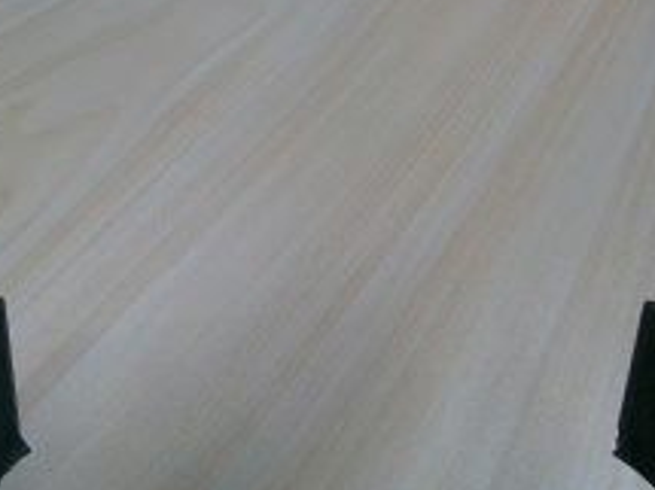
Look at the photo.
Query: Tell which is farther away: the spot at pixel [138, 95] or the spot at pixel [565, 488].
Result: the spot at pixel [138, 95]
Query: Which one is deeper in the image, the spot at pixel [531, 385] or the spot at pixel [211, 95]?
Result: the spot at pixel [211, 95]
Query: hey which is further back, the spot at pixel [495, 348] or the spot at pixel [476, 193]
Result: the spot at pixel [476, 193]
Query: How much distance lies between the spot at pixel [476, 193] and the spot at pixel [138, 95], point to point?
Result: approximately 10.0cm
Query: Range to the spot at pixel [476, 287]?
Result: approximately 15.8cm
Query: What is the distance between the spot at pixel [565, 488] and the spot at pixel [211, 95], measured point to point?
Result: approximately 13.8cm
